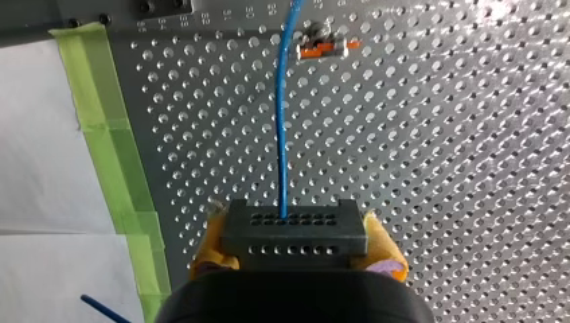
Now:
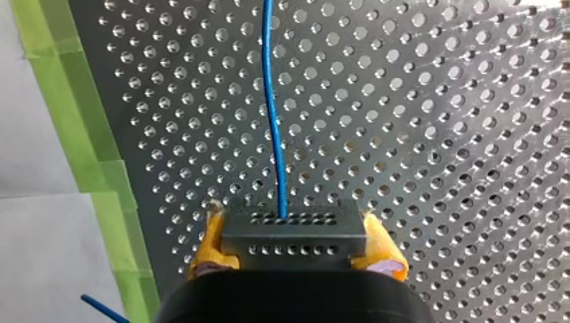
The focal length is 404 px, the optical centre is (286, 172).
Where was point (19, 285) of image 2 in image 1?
[50, 301]
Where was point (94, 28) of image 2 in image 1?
[142, 114]
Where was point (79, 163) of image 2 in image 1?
[119, 212]
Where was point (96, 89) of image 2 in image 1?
[139, 158]
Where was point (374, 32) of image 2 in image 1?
[360, 138]
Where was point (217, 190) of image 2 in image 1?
hidden
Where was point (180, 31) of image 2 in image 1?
[213, 122]
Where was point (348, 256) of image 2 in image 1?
moved
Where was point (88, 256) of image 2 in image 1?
[117, 281]
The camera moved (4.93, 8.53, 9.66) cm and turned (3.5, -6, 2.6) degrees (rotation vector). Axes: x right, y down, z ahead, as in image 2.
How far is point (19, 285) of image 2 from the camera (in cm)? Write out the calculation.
In image 1: (50, 301)
Lens distortion: small
Without the rotation = (50, 301) rotated by (-3.5, 6, -2.6) degrees = (106, 331)
Shift in x = 106 - 19 = 87 px
Pixels from centre = 106 - 286 = -180 px
Depth = (focal length * move right - pixels from centre * move ahead) / shift = (404 * 4.93 - (-180) * 9.66) / 87 = (1991.72 - (-1738.8)) / 87 = 3730.52 / 87 = 42.9 cm
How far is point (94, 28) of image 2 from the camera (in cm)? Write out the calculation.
In image 1: (142, 114)
Lens distortion: small
Without the rotation = (142, 114) rotated by (-3.5, 6, -2.6) degrees = (187, 146)
Shift in y = 146 - 28 = 118 px
Pixels from centre = 146 - 172 = -26 px
Depth = (focal length * move down - pixels from centre * move ahead) / shift = (404 * 8.53 - (-26) * 9.66) / 118 = (3446.12 - (-251.16)) / 118 = 3697.28 / 118 = 31.3 cm
